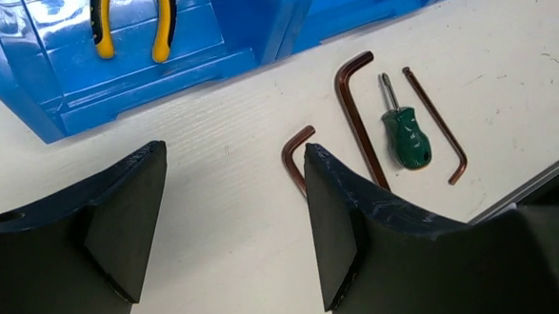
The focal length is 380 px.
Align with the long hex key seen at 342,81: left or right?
It's right for the long hex key seen at 342,81.

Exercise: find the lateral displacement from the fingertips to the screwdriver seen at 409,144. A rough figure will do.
From here, 16 cm right.

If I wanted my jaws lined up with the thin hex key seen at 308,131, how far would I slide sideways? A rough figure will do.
That's 6 cm right.

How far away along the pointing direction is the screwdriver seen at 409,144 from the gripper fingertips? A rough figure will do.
The screwdriver seen at 409,144: 12 cm.

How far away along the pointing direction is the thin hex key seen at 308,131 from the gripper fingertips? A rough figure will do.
11 cm from the fingertips.

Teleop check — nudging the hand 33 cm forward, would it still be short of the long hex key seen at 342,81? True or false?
False

